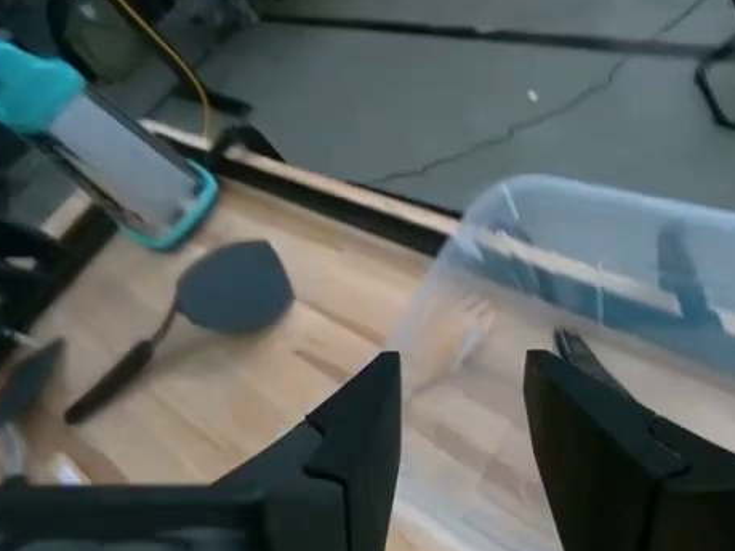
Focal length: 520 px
The range from the camera to pixel 612,412 is 2.9 inches.
Measured from the camera, the farther of pixel 377,79 and pixel 79,402 is pixel 377,79.
The Euclidean distance from pixel 612,412 to pixel 309,26 measures 127.1 inches.
Along the camera's viewing axis, pixel 133,140 is 23.8 inches out.
The image puts pixel 335,60 at a depth of 103.0 inches.
